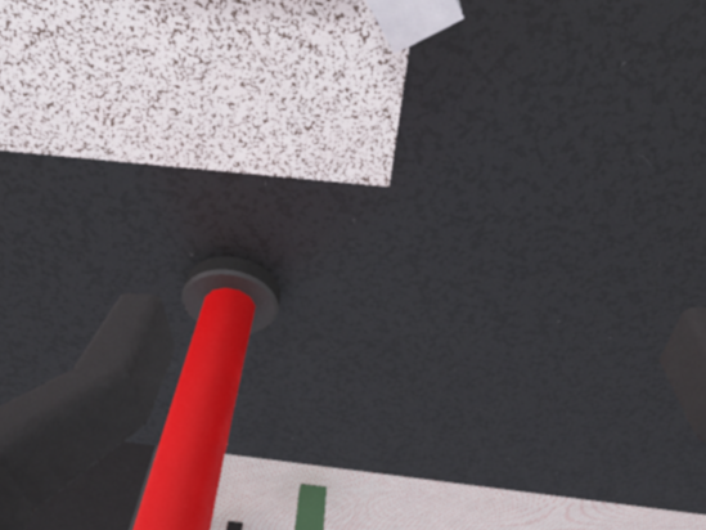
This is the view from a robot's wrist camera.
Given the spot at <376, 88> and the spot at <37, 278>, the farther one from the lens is the spot at <37, 278>.
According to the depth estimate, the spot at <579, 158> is 46 centimetres from the camera.
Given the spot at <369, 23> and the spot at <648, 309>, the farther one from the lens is the spot at <648, 309>.
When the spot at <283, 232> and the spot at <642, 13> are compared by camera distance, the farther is the spot at <283, 232>.
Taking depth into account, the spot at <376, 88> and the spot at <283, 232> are 16 centimetres apart.
